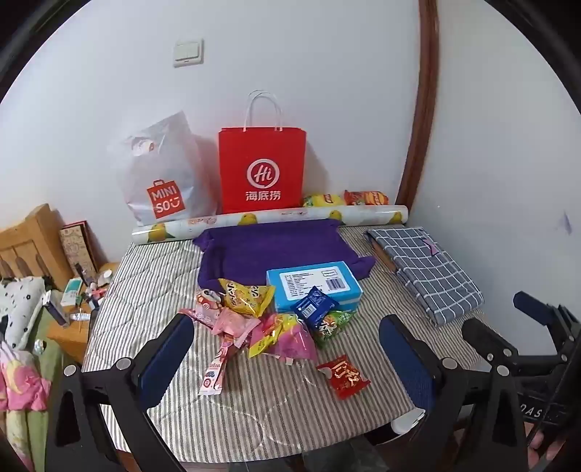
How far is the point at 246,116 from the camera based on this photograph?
1.815ft

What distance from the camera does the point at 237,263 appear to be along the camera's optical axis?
1.641 ft

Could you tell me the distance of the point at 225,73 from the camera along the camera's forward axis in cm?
45.4

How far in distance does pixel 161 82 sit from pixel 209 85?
14.9 cm

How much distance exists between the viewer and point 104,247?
67.2cm

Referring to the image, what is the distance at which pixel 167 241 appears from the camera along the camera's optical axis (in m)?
0.55

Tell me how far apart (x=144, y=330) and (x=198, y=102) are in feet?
1.93

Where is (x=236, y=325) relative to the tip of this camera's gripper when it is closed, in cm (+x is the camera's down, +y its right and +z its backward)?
(7.7, -7.7, -19.4)

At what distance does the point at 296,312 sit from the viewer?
13.28 inches

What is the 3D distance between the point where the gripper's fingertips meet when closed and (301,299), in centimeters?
21.6

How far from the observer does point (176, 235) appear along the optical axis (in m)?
0.54

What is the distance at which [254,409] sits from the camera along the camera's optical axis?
0.25 meters

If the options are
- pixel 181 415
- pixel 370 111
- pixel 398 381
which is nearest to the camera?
pixel 181 415

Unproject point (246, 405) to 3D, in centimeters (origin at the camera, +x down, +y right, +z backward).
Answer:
(21.4, -5.6, -25.6)

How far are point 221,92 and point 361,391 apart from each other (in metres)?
0.75

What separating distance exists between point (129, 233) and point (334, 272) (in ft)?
2.38

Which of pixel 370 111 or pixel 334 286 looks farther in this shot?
pixel 370 111

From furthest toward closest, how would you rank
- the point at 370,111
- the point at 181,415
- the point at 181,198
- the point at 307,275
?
the point at 370,111 > the point at 181,198 > the point at 307,275 > the point at 181,415

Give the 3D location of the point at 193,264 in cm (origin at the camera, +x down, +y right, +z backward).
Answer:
(2.9, -21.7, -48.9)

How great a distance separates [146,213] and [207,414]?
510mm

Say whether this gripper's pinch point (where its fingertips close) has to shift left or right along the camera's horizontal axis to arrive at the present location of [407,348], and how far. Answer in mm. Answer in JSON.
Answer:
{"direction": "right", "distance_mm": 51}

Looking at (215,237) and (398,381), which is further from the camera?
(215,237)

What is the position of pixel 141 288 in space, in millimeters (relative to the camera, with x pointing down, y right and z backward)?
(79, -320, -414)

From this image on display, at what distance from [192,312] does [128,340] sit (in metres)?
0.15

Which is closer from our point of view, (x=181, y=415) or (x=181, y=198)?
(x=181, y=415)

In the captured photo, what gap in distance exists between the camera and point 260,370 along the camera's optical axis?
11.96 inches

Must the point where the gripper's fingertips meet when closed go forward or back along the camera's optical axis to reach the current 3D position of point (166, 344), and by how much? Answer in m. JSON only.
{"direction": "back", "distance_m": 0.051}
